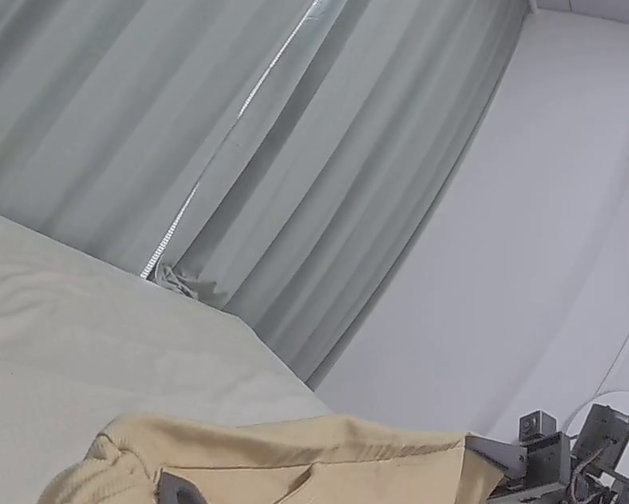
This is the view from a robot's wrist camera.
depth check: the spot at <143, 171> vs the spot at <496, 257>, which is farther
Answer:
The spot at <496, 257>
Camera distance of the spot at <381, 271>, in centimeters?
Answer:
229.5 cm
Find how much deeper the spot at <122, 190> is than the spot at <3, 497> in this image. Give it in centimeters.
Answer:
91.3 cm
Please report the distance between the lens and the spot at <106, 398>. Give it in centimeters.
Answer:
51.9 cm
Could you tell me how far apart the spot at <496, 257> and the spot at <3, 497> really are, in centimeters?
Answer:
239.9 cm
What's the distance to the spot at <25, 60> from the camera position, in centimeters?
Answer:
80.7 cm
